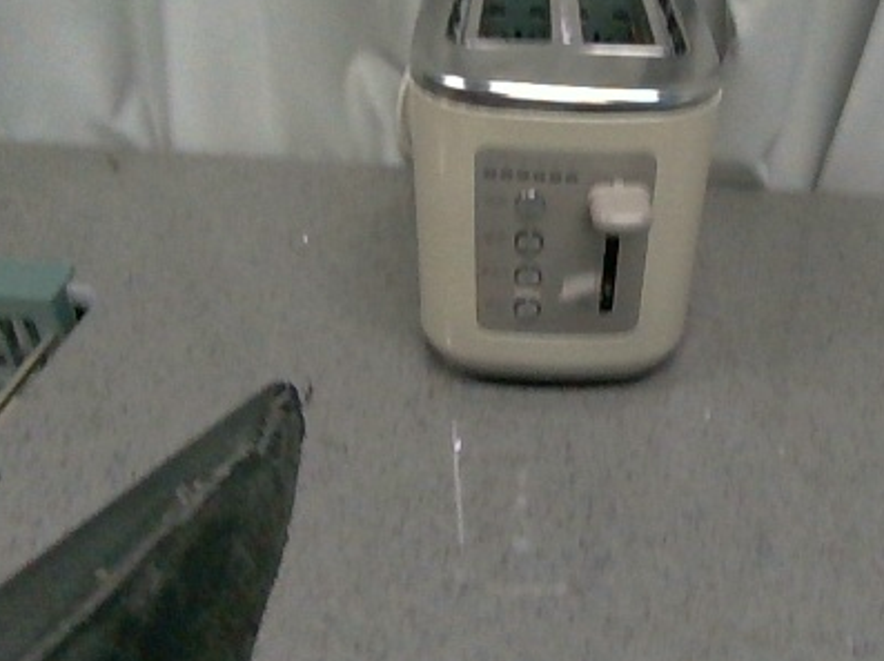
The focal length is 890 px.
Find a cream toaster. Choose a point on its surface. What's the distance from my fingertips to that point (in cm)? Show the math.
Where the fingertips would meet: at (665, 414), depth ≈ 10.2 cm
Cream toaster: at (560, 105), depth ≈ 39.6 cm
Forward = object depth - fingertip depth = 39.6 - 10.2 = 29.4 cm
Right of the fingertips ≈ -1.7 cm
Down from the fingertips ≈ -8.4 cm
Total distance = sqrt(forward^2 + right^2 + down^2) = sqrt(29.4^2 + (-1.7)^2 + (-8.4)^2) = 30.6 cm
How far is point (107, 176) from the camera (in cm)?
67.5
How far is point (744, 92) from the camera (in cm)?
64.9
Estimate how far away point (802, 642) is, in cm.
37.8
